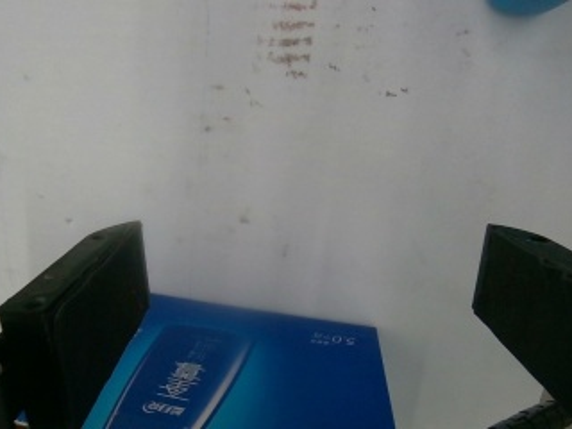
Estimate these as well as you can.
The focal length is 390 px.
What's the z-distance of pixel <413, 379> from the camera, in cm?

Looks like 32.5 cm.

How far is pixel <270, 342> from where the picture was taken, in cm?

About 28.0 cm from the camera.

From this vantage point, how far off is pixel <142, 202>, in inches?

Roughly 12.5 in.

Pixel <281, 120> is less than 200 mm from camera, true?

no

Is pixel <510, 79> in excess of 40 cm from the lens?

no

